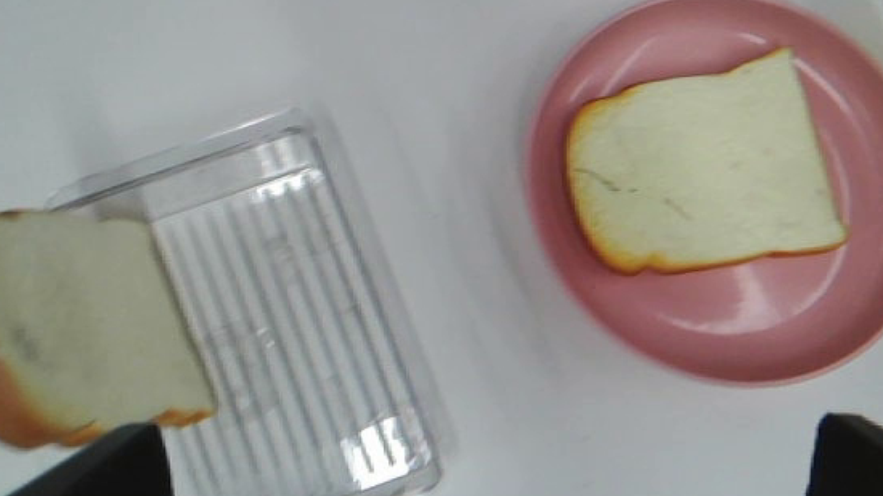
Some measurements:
width of the bread slice at (697, 172)? Roughly is fine.
~13 cm.
Tell me the distance between the camera and the bread slice at (697, 172). Roughly is fine.
~41 cm.
